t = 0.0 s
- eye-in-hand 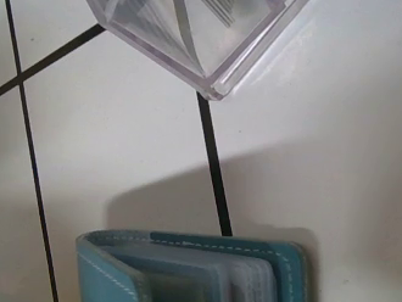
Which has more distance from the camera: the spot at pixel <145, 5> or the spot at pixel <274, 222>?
I'd go with the spot at pixel <145, 5>.
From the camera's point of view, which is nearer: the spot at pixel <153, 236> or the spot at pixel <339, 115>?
The spot at pixel <339, 115> is closer.
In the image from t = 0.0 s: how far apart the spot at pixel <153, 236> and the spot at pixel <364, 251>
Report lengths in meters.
I'd say 0.071 m.
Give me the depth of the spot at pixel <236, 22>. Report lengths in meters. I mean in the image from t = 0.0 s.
0.129 m, roughly.
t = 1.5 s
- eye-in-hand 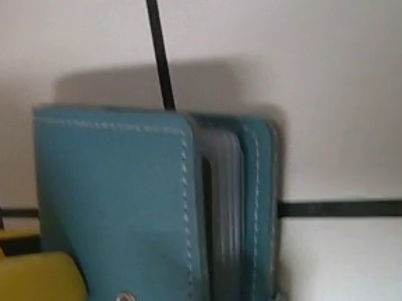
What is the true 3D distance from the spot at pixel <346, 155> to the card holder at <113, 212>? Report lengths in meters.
My estimate is 0.059 m.
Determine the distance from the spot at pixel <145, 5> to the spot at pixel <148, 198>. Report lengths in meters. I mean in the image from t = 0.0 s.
About 0.060 m.
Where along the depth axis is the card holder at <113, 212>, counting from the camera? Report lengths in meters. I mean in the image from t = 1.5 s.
Close to 0.141 m.
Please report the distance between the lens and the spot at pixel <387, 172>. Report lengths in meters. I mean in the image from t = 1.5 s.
It's roughly 0.115 m from the lens.
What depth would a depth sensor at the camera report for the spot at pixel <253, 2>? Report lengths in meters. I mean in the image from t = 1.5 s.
About 0.128 m.
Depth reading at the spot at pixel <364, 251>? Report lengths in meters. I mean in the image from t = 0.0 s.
The depth is 0.106 m.
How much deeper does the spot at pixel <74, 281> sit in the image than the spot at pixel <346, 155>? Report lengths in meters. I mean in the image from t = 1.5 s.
Looks like 0.034 m.
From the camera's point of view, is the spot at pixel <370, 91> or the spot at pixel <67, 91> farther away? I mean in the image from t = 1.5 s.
The spot at pixel <67, 91> is further away.
